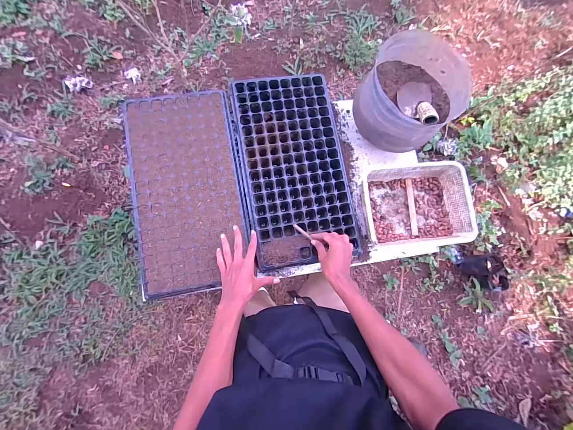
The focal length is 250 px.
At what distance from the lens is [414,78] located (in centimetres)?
68.9

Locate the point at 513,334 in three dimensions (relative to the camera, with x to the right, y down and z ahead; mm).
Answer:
(1314, 693, 1433)

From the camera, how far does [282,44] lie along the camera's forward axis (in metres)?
1.486

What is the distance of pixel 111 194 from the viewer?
53.75 inches

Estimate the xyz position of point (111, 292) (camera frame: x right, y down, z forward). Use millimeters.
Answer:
(-933, 411, 1322)

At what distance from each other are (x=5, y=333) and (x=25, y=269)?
0.328 m

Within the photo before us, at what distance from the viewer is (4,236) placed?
128.2 cm

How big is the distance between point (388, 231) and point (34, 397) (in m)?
1.896

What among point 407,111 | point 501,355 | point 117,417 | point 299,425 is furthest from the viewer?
point 501,355

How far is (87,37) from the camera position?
145.8 centimetres

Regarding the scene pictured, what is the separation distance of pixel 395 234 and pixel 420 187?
0.538ft

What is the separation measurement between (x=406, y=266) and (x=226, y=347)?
123.7 cm

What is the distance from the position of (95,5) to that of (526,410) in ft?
11.029

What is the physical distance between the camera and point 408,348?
388mm

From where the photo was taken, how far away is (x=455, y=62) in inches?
23.73

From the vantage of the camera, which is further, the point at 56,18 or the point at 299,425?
the point at 56,18

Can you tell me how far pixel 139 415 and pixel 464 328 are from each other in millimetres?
1806

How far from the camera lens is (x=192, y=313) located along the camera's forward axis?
1.346 m

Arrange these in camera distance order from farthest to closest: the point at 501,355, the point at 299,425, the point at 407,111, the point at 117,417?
1. the point at 501,355
2. the point at 117,417
3. the point at 407,111
4. the point at 299,425

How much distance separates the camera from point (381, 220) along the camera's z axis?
70.8cm

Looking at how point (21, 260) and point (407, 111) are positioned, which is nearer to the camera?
point (407, 111)

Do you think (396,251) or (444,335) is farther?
(444,335)

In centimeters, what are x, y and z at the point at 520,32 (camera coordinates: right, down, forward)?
(168.7, -131.6, 178.2)
